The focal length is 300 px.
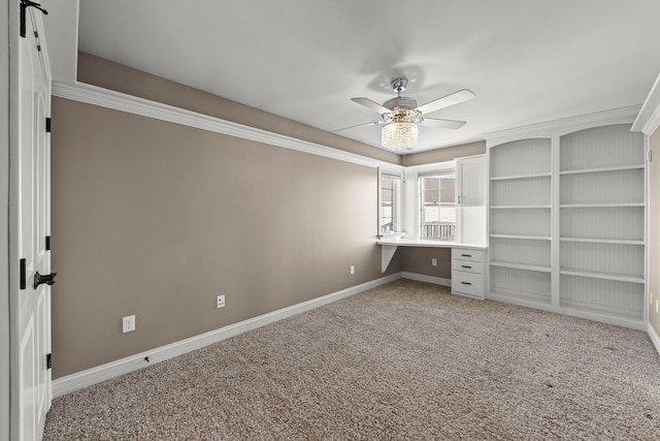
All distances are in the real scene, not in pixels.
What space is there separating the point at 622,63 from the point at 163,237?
13.1 ft

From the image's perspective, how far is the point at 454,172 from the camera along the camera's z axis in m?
5.24

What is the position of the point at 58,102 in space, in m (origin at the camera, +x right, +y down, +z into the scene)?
(-1.89, -0.82, 2.11)

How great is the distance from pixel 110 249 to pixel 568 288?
202 inches

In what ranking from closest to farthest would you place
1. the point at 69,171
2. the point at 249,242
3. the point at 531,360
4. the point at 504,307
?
the point at 69,171
the point at 531,360
the point at 249,242
the point at 504,307

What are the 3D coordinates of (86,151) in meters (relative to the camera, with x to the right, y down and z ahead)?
(-1.79, -0.51, 2.22)

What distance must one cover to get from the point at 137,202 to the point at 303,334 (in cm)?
199

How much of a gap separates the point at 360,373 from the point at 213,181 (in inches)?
86.1

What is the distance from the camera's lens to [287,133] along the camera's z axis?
3.72 meters

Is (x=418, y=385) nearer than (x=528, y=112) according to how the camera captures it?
Yes

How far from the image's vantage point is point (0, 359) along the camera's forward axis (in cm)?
88

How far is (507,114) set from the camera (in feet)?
11.7

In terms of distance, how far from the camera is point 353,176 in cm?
466

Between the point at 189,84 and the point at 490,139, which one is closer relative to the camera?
the point at 189,84

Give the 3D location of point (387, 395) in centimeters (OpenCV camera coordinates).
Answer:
(40, 123, 214)

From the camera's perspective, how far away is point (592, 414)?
6.37 ft

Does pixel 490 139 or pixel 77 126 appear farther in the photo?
pixel 490 139

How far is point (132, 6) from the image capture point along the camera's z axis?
1.78 metres

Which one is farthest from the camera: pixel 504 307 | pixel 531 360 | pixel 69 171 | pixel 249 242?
pixel 504 307

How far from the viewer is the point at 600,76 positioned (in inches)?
102

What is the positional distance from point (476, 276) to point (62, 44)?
4.92 metres

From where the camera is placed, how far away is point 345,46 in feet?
7.14

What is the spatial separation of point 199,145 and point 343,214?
2249mm
